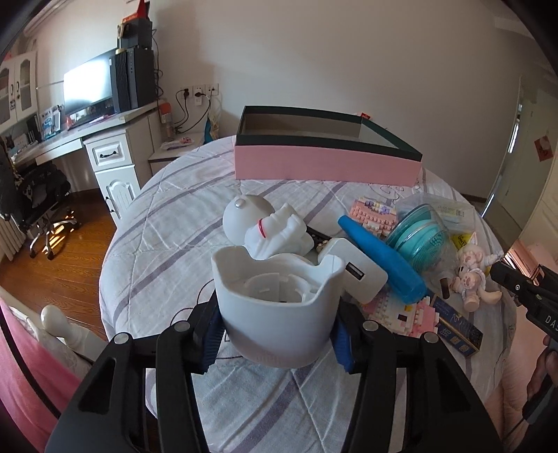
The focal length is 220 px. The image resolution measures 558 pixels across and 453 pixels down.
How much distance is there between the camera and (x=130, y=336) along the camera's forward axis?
0.206ft

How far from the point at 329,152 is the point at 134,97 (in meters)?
1.180

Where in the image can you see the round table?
[157, 223]

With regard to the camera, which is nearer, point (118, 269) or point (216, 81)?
point (118, 269)

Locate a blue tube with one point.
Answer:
(380, 261)

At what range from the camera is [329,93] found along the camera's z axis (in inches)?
48.32

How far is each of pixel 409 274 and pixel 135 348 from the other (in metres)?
0.141

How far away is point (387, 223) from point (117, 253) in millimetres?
258

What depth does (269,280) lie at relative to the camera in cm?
9.5

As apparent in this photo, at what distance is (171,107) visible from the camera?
1.150 metres

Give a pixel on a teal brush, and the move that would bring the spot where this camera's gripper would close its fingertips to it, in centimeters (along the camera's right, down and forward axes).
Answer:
(422, 237), offset (10.3, -2.9, -0.7)

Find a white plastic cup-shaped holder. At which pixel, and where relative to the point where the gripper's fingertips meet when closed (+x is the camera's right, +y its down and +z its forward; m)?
[276,307], offset (0.001, -0.008, -0.060)

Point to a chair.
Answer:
[38,195]

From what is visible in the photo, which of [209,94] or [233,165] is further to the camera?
[209,94]

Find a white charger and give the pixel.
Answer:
[356,265]

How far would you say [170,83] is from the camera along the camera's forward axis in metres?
1.055

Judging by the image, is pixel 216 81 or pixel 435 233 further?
pixel 216 81

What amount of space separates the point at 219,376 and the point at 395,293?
0.116m

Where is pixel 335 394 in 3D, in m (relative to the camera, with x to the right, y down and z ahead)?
(0.035, 0.094, 0.091)

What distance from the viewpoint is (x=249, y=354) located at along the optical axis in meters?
0.088

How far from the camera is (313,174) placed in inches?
10.90

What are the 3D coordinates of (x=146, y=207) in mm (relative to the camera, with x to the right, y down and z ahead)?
(-144, -25, 213)

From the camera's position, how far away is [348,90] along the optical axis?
1207mm
